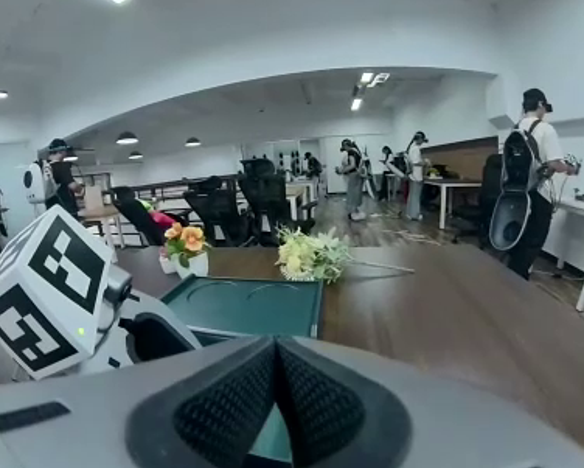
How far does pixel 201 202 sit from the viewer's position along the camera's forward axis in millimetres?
1956

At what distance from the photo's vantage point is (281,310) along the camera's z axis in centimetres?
31.5

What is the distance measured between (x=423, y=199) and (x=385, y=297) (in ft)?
16.791

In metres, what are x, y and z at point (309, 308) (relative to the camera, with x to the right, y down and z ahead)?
(0.024, 0.101, 0.310)

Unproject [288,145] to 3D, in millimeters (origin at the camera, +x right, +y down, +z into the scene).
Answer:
(-73, -1839, 4655)

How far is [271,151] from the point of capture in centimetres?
474.8

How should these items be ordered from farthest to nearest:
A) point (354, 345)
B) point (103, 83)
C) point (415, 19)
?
point (103, 83), point (415, 19), point (354, 345)

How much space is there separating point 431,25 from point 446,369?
3.294 metres

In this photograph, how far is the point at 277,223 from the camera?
6.742ft

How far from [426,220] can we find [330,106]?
2973mm

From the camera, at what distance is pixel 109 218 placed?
211.5 centimetres

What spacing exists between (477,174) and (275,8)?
12.123 feet

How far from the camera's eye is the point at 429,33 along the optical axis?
1.907 meters

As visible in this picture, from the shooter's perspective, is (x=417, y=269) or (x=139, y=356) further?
(x=417, y=269)

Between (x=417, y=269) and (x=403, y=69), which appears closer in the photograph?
(x=417, y=269)

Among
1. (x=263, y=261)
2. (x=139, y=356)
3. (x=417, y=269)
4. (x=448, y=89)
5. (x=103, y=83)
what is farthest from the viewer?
(x=448, y=89)

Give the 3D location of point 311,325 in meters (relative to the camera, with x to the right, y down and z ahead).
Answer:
(0.023, 0.108, 0.267)

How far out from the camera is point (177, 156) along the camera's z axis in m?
4.493

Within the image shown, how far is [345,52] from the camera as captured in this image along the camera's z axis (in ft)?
7.114

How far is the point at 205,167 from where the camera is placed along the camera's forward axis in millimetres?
4684

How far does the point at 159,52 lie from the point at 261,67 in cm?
158.7

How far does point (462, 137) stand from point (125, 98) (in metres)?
5.404

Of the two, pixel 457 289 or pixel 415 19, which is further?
pixel 415 19
